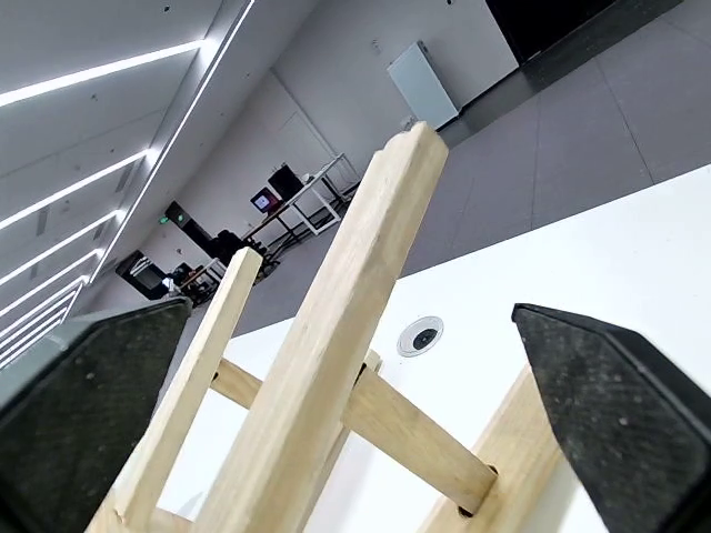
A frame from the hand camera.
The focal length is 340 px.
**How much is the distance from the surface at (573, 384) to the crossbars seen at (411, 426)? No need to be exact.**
10 cm

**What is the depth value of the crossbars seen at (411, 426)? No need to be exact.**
15 cm

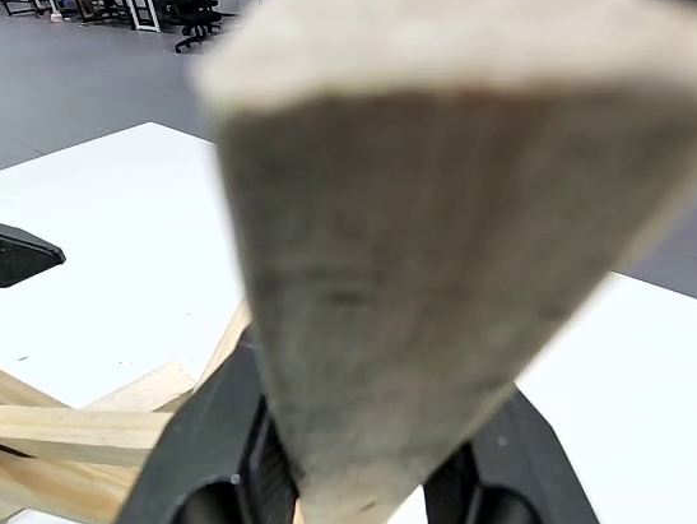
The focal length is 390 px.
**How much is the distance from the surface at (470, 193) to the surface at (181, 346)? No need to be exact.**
34 cm

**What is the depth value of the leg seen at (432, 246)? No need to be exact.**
4 cm

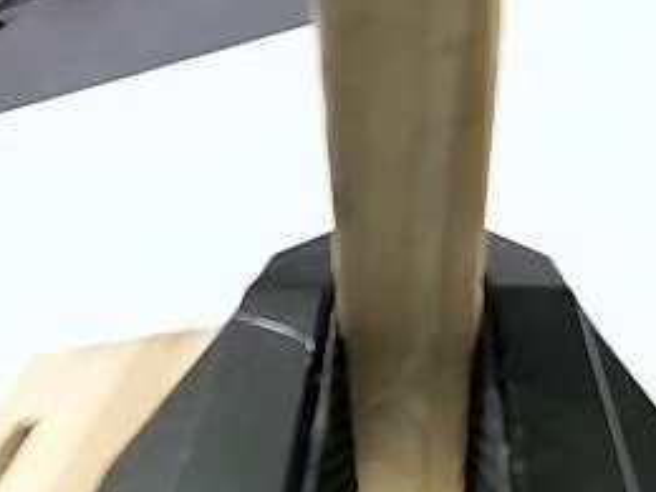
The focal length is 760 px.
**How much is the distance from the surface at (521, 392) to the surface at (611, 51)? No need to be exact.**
29 cm

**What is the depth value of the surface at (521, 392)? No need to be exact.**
7 cm

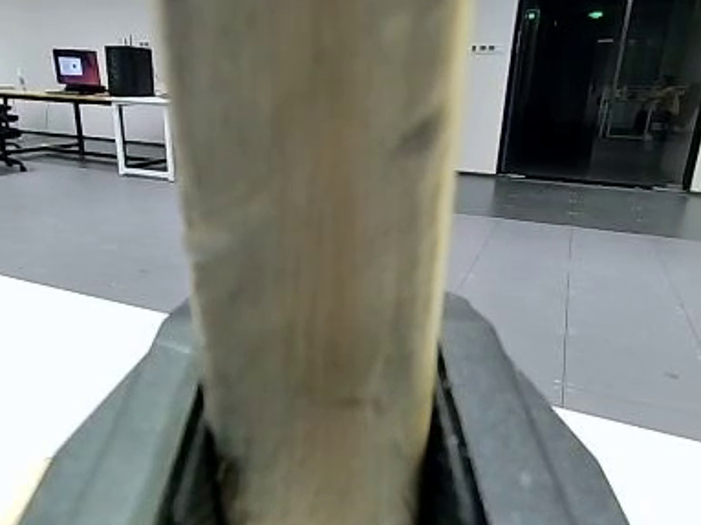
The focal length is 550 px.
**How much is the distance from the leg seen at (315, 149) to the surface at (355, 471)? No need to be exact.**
4 cm

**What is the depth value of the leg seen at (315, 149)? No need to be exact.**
5 cm

